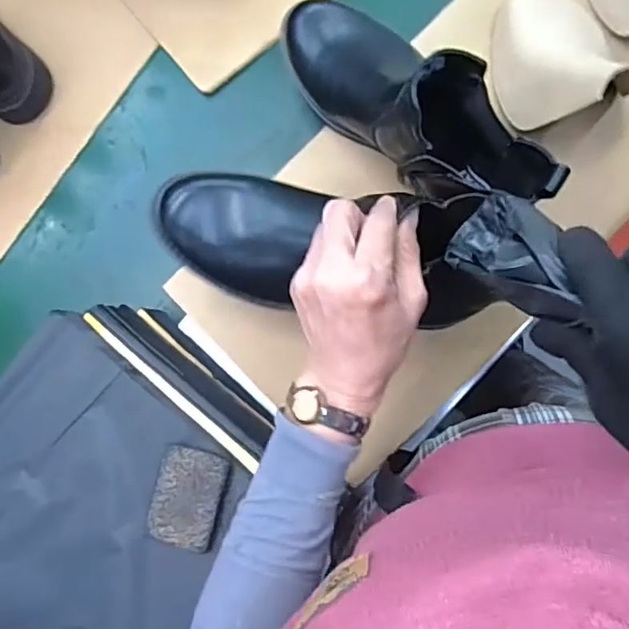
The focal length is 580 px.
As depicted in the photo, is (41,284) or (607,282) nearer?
(607,282)

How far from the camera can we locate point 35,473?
443mm

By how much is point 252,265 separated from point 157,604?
0.255 meters

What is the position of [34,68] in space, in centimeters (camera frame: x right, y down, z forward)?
(-27.0, -23.8, 56.4)

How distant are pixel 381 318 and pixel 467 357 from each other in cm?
21.7

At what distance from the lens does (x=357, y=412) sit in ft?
1.094

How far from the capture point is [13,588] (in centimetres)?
44.1

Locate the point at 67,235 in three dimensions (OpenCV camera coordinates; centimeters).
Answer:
(-24.7, -7.9, 58.3)

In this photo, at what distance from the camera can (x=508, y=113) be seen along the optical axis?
0.501 m

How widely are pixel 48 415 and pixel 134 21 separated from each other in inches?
15.49

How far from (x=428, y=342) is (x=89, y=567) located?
32.6cm

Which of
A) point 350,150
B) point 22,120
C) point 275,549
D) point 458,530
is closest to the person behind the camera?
point 458,530

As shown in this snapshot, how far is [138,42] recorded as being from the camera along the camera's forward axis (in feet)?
1.895

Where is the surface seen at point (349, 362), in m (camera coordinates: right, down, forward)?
(0.019, 0.027, 0.325)

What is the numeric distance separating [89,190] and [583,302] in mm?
487

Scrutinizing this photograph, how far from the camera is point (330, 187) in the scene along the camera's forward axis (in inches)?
20.02

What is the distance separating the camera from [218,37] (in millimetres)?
572

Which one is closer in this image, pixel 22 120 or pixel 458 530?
pixel 458 530

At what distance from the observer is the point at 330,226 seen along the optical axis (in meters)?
0.318

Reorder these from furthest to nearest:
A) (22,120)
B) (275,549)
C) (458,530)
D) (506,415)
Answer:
(22,120), (506,415), (275,549), (458,530)

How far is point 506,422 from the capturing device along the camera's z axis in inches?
15.77

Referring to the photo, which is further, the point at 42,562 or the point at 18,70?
the point at 18,70

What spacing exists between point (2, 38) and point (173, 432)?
39.2 centimetres
